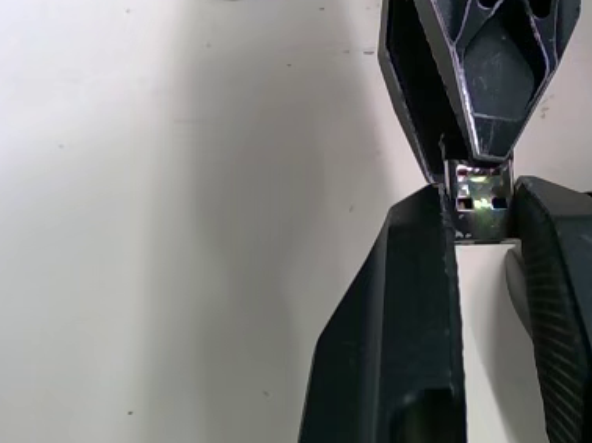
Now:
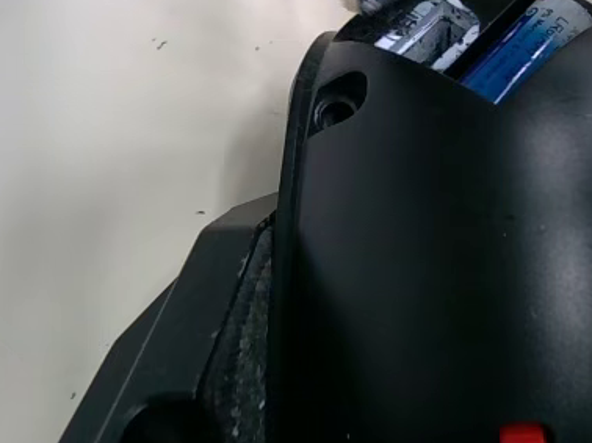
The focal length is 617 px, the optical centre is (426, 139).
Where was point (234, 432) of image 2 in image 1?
on the gripper
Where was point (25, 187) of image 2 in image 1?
hidden
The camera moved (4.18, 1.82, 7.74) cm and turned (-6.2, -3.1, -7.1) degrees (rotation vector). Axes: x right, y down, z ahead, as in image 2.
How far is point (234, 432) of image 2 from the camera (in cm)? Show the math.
In image 1: it moves with the camera, so can't triangulate
Estimated depth: about 6.1 cm
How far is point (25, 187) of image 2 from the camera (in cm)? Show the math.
In image 1: hidden, so can't triangulate
Estimated depth: about 11.2 cm
